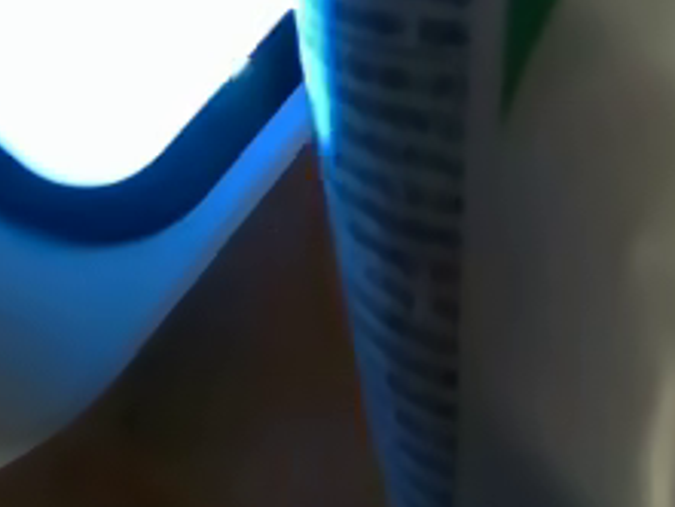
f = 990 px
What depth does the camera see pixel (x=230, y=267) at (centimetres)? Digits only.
20.5

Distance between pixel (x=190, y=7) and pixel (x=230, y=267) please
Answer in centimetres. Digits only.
10.4

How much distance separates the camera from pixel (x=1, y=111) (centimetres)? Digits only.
9.6

